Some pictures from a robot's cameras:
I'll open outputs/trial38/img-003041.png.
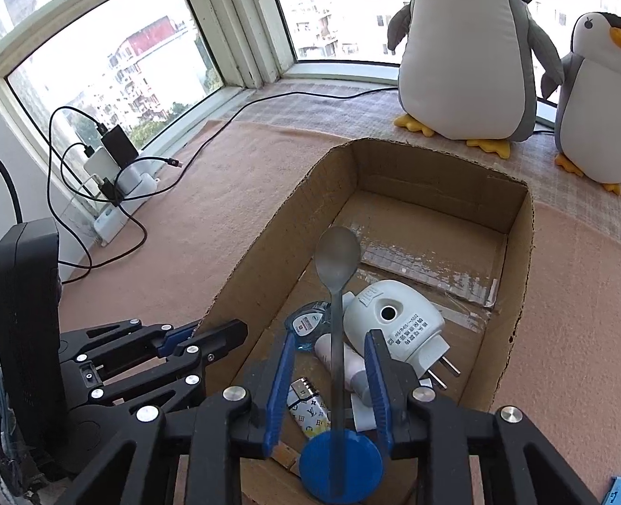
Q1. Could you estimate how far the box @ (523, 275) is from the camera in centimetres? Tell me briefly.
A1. 14.0 centimetres or so.

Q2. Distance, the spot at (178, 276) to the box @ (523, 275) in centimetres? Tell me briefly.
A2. I'd say 30.8 centimetres.

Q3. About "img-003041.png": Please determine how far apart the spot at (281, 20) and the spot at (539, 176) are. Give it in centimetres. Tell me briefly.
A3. Approximately 52.5 centimetres.

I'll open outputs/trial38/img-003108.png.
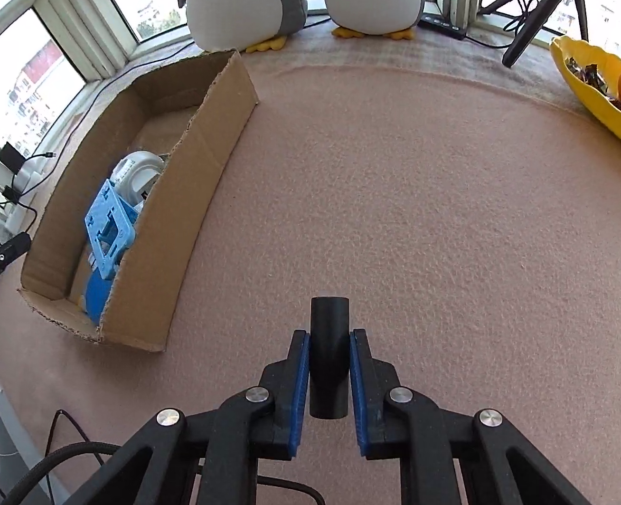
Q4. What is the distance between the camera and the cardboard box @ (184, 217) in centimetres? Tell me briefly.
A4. Estimated at 18.8 centimetres.

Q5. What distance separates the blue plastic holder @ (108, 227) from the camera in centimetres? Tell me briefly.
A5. 15.4 centimetres from the camera.

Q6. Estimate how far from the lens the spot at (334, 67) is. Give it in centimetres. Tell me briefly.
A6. 26.9 centimetres or so.

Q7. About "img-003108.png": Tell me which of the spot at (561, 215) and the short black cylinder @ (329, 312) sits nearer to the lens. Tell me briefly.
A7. The short black cylinder @ (329, 312) is in front.

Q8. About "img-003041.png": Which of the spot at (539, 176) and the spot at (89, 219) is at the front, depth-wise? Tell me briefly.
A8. The spot at (539, 176), it seems.

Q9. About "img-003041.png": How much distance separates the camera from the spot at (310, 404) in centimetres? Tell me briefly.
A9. 17.2 centimetres, roughly.

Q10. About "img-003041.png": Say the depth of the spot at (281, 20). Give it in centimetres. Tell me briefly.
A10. Roughly 44.1 centimetres from the viewpoint.

